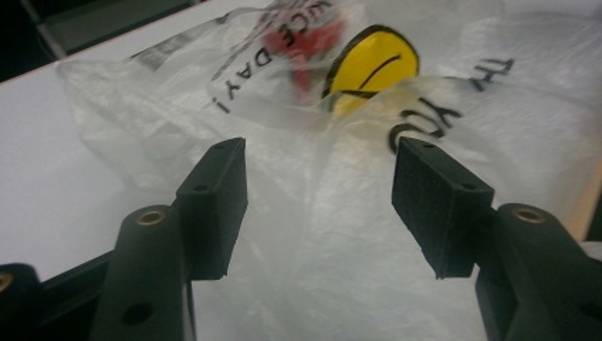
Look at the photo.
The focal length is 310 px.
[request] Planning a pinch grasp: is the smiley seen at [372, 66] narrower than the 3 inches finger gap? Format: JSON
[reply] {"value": true}
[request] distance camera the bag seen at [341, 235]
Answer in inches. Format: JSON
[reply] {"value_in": 7.3}
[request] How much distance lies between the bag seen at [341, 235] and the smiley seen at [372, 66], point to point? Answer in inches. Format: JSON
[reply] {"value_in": 5.2}
